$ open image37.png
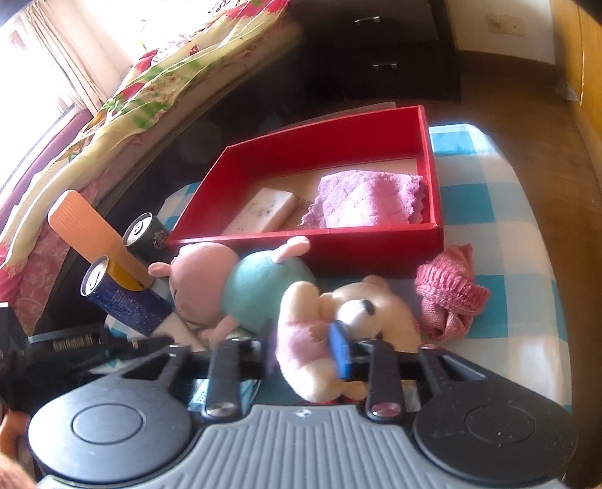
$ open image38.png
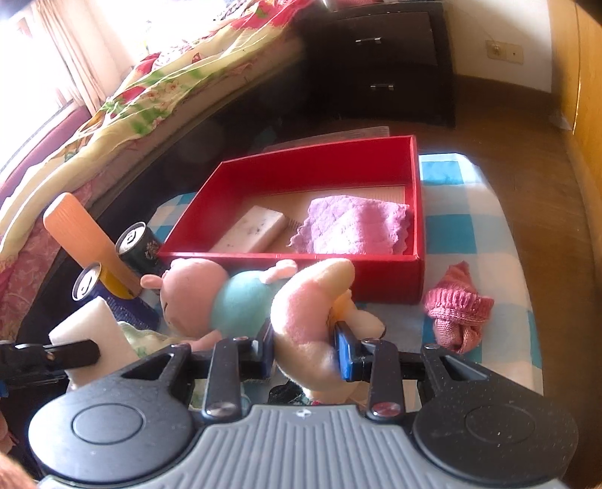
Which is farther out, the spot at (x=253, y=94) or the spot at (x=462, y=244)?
spot at (x=253, y=94)
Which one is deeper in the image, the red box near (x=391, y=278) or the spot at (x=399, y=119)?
spot at (x=399, y=119)
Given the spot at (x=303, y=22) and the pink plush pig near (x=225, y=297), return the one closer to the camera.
pink plush pig near (x=225, y=297)
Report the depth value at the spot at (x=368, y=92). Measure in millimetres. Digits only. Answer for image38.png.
915
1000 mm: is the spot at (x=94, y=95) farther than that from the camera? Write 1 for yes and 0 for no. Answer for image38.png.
1
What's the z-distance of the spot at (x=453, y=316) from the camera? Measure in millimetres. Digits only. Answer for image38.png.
179
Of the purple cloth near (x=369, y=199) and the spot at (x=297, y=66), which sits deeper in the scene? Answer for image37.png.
spot at (x=297, y=66)
